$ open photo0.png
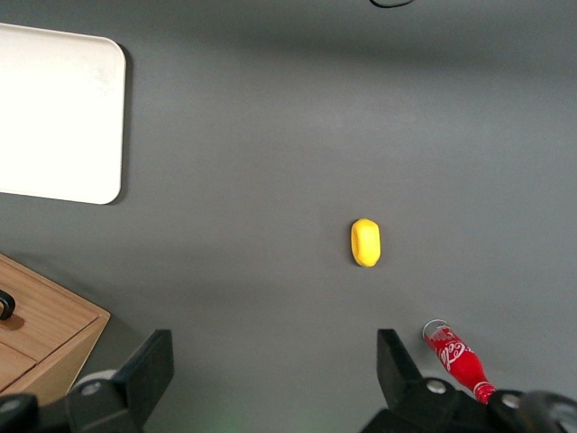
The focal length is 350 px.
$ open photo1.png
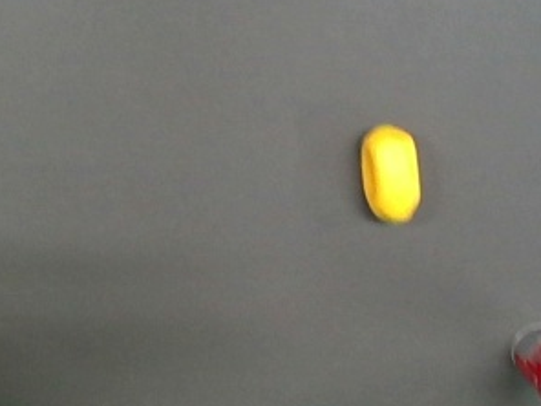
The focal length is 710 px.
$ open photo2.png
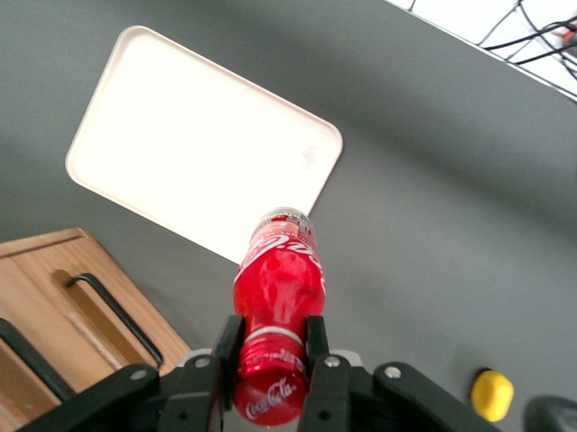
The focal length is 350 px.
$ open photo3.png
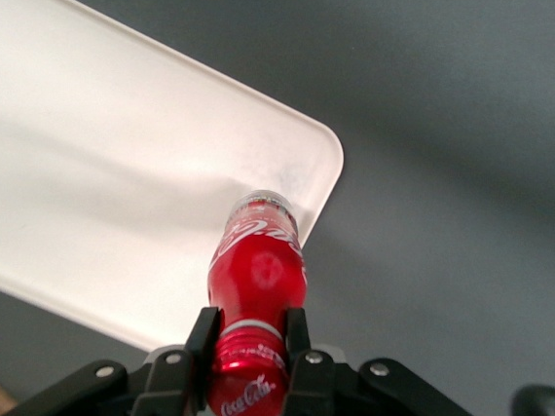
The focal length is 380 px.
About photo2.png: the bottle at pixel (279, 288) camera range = 0.149 m
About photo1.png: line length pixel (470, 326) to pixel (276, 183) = 0.226 m
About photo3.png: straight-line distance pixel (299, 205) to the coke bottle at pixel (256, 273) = 0.207 m
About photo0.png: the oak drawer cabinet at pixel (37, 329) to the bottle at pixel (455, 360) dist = 0.625 m
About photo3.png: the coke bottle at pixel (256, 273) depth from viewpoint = 0.154 m
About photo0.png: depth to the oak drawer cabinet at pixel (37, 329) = 0.504 m
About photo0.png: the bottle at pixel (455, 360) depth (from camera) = 0.526 m
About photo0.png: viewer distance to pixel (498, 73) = 0.568 m
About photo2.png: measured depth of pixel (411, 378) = 0.098 m
